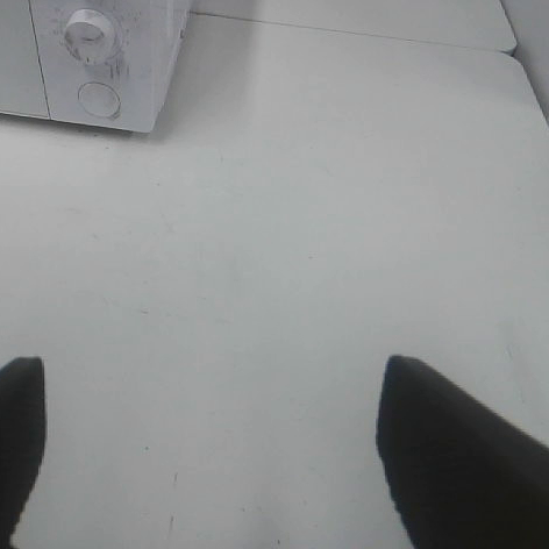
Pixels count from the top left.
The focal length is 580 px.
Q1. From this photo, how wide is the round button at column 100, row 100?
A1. Something like 1.4 in.

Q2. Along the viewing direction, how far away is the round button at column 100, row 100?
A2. The round button at column 100, row 100 sits about 19.5 in away.

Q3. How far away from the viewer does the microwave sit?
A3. Around 17.6 in.

